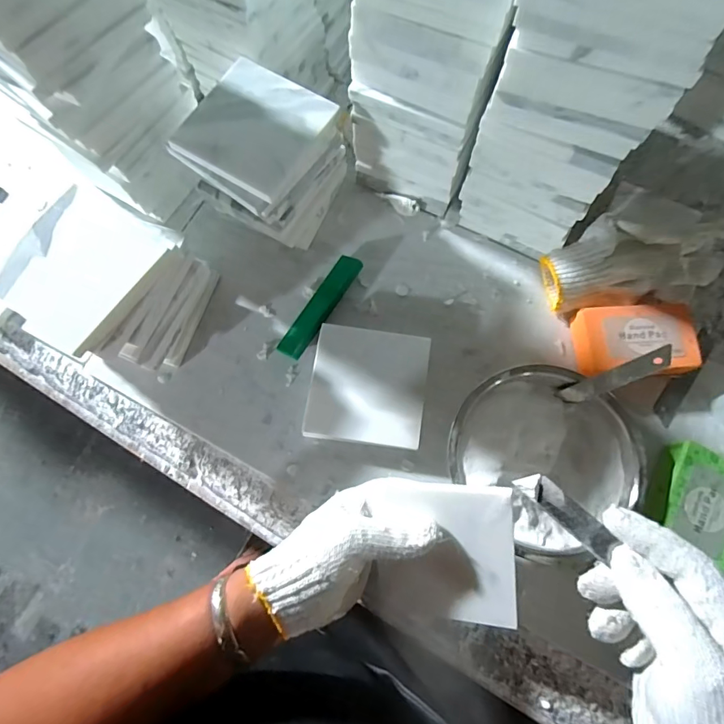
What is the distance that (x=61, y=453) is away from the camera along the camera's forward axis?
3.848 ft

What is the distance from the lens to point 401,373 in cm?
38.9

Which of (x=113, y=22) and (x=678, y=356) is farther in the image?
(x=678, y=356)

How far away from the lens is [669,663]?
227 millimetres

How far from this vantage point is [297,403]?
1.342 feet

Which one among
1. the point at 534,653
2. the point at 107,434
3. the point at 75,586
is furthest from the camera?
the point at 75,586

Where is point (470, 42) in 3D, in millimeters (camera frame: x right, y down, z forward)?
(69, -201, 281)

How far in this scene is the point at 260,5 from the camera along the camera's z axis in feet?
1.205

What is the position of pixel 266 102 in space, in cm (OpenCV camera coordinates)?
(-7.8, -21.2, 36.2)

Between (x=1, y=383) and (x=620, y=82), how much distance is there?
1.519 m

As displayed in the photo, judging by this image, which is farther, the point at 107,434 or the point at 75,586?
the point at 75,586

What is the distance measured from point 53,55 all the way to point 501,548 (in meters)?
0.440

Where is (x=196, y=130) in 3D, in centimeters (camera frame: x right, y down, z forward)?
(-13.2, -18.4, 35.4)

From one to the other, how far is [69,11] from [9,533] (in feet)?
4.298

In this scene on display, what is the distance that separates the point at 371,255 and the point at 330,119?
0.421 feet

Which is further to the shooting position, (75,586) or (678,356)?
(75,586)

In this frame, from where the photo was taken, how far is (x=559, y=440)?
1.202 ft

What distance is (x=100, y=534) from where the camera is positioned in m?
1.132

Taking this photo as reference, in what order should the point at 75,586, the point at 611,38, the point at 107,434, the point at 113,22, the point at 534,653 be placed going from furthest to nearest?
the point at 75,586, the point at 107,434, the point at 534,653, the point at 113,22, the point at 611,38

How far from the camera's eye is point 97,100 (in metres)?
0.322

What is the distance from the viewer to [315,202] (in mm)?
429

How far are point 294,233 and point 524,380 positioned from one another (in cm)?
24.8

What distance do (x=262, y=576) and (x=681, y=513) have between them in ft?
1.057
